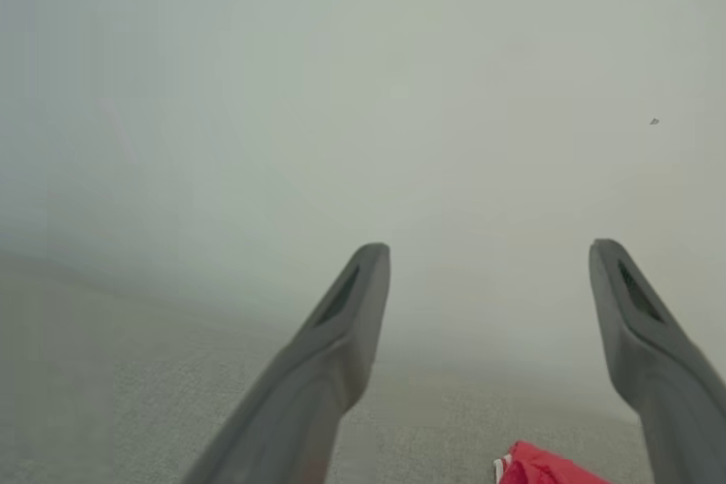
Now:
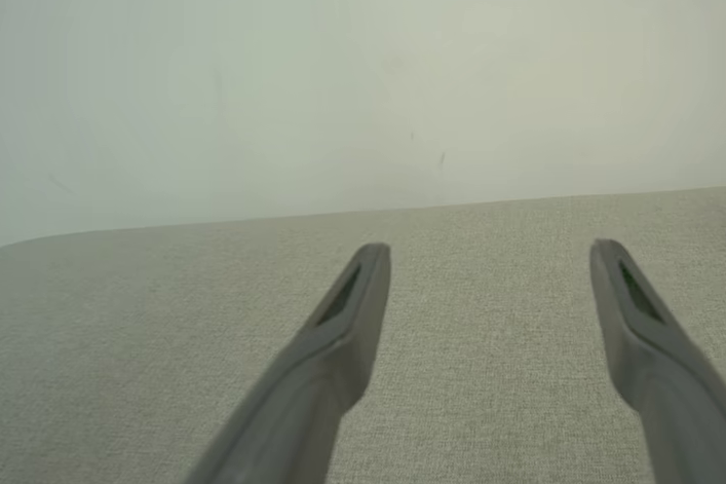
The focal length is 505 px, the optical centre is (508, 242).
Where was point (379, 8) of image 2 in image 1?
out of view
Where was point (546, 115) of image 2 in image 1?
[343, 222]
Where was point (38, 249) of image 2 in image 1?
out of view
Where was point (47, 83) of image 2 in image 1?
out of view
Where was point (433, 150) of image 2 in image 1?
[177, 208]
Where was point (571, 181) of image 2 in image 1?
hidden
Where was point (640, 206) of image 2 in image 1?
[372, 445]
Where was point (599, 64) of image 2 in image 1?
[426, 188]
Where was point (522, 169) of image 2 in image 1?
[293, 273]
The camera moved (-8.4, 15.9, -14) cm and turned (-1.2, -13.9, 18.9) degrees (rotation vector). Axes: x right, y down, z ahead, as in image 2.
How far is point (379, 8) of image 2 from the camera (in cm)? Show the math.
Match in image 1: out of view, so can't triangulate
Depth by eye ≈ 58.3 cm
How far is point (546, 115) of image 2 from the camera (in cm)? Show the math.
Match in image 1: (343, 222)
Lens distortion: small
Corrected for the turn = (343, 222) rotated by (1.2, 13.9, -18.9) degrees = (469, 245)
Parallax in y = 245 - 115 = 130 px
Pixels from centre = 245 - 242 = 3 px
Depth = (focal length * move down - pixels from centre * move ahead) / parallax = (505 * 15.9 - 3 * (-14)) / 130 = (8029.5 - (-42)) / 130 = 8071.5 / 130 = 62.1 cm
